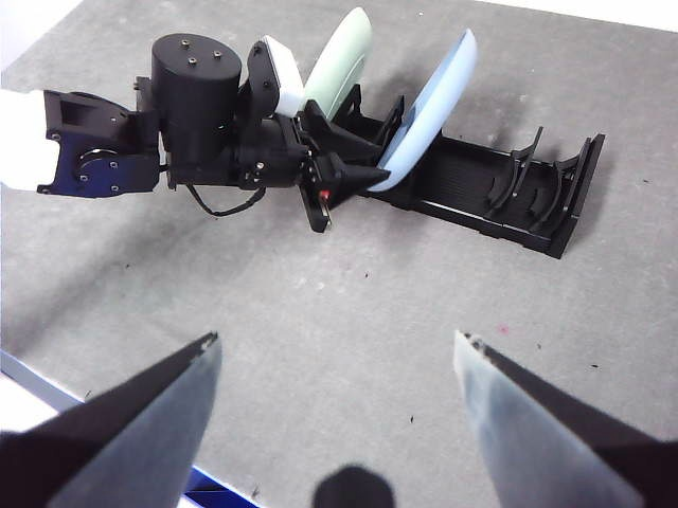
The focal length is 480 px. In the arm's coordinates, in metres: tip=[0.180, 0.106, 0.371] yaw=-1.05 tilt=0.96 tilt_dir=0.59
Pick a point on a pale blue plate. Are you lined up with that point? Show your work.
Pale blue plate: at (429, 106)
Spot straight below the gripper: (382, 489)
Gap right in the picture ≈ 0.059 m
Gap up in the picture ≈ 0.304 m
Picture right, in the arm's axes = (cos(yaw), sin(yaw)) = (cos(-1.05), sin(-1.05)) = (0.498, -0.867)
Picture up, in the arm's axes = (-sin(yaw), cos(yaw)) = (0.867, 0.498)
Move = gap right * picture right + gap up * picture up = 0.059 * (0.498, -0.867) + 0.304 * (0.867, 0.498) = (0.293, 0.100) m
New position = tip + move = (0.180, 0.106) + (0.293, 0.100) = (0.473, 0.206) m
Length of the move = sqrt(0.293^2 + 0.100^2) = 0.310 m
Lined up (within 0.02 m)? 0.310 >= 0.02, so no
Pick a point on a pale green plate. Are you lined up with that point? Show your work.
Pale green plate: at (341, 58)
Spot straight below the gripper: (382, 489)
Gap right in the picture ≈ -0.021 m
Gap up in the picture ≈ 0.360 m
Picture right, in the arm's axes = (cos(yaw), sin(yaw)) = (cos(-1.05), sin(-1.05)) = (0.498, -0.867)
Picture up, in the arm's axes = (-sin(yaw), cos(yaw)) = (0.867, 0.498)
Move = gap right * picture right + gap up * picture up = -0.021 * (0.498, -0.867) + 0.360 * (0.867, 0.498) = (0.302, 0.197) m
New position = tip + move = (0.180, 0.106) + (0.302, 0.197) = (0.482, 0.303) m
Length of the move = sqrt(0.302^2 + 0.197^2) = 0.361 m
Lined up (within 0.02 m)? 0.361 >= 0.02, so no
